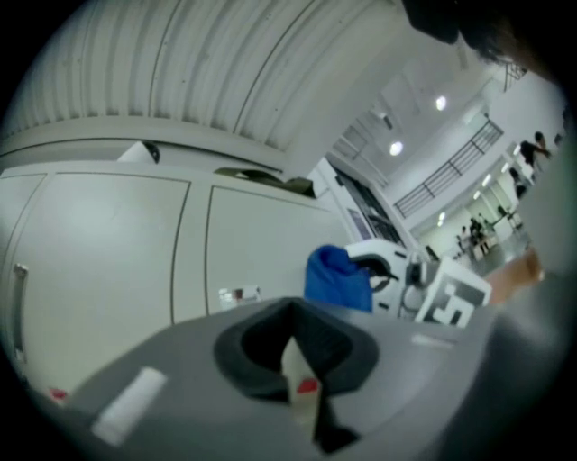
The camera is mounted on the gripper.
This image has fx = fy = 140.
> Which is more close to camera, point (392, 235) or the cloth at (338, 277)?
the cloth at (338, 277)
